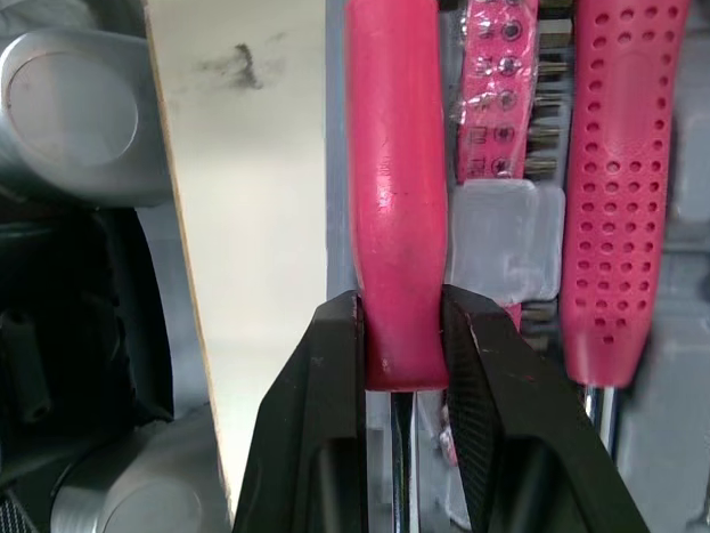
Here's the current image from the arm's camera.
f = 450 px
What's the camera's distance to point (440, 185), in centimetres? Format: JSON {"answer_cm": 9.3}
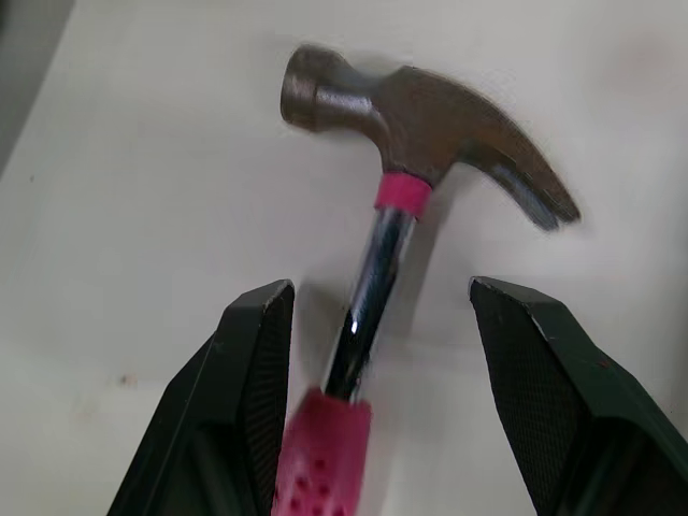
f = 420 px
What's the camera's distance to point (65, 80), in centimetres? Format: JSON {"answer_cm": 11.2}
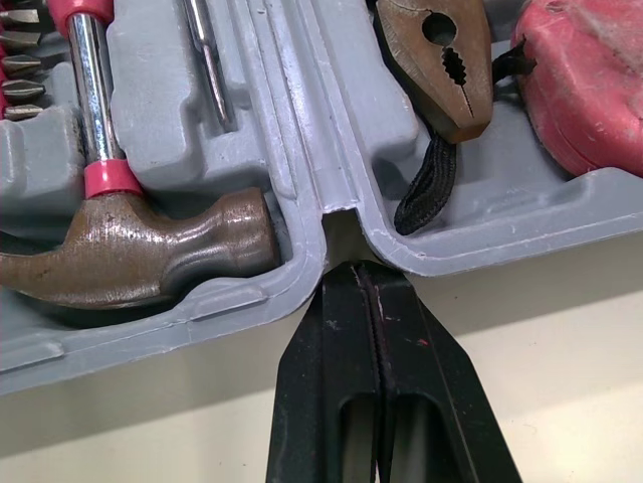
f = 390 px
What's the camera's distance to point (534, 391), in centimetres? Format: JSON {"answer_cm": 9.5}
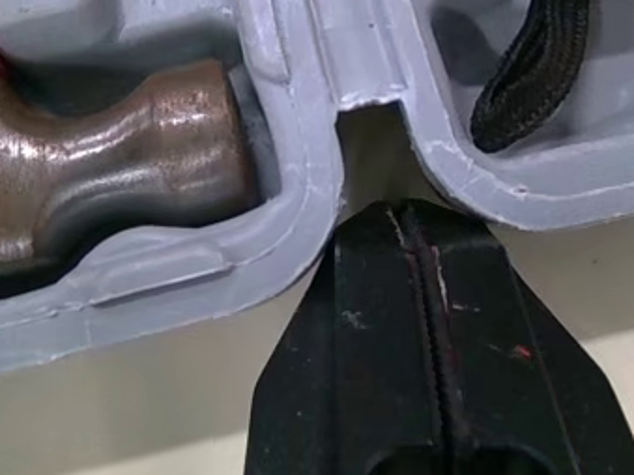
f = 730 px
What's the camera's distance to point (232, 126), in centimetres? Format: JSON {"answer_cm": 8.3}
